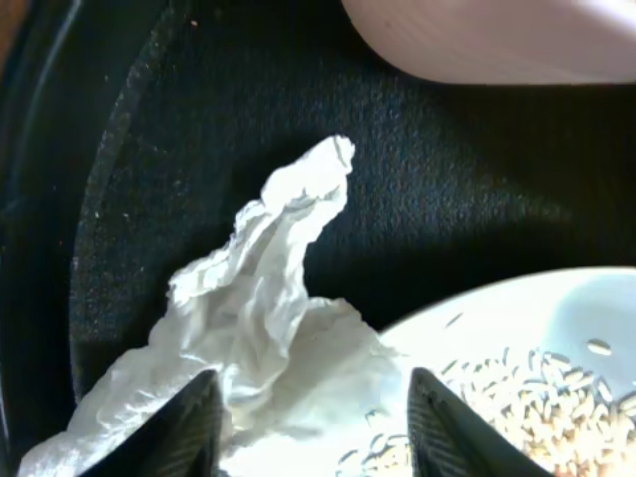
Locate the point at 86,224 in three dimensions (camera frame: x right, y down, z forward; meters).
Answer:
(-0.062, -0.004, 0.116)

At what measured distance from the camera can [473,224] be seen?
118 millimetres

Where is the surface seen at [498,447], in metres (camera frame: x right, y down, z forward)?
(0.026, 0.030, 0.061)

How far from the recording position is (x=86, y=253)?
117 millimetres

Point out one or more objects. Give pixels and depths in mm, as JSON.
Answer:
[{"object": "crumpled white wrapper", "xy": [270, 305], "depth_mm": 110}]

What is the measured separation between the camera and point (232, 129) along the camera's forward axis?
0.112 metres

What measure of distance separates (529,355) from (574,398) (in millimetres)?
18

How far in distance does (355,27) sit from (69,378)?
0.411 feet

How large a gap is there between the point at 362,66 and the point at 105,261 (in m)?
0.086

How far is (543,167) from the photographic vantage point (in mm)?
114

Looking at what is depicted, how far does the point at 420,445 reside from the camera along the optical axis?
0.085 meters

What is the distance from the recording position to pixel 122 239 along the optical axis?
11.7 centimetres

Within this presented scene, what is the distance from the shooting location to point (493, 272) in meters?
0.120

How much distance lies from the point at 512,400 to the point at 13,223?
13.8 centimetres

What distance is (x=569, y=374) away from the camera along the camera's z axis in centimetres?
12.0

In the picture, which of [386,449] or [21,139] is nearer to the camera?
[21,139]
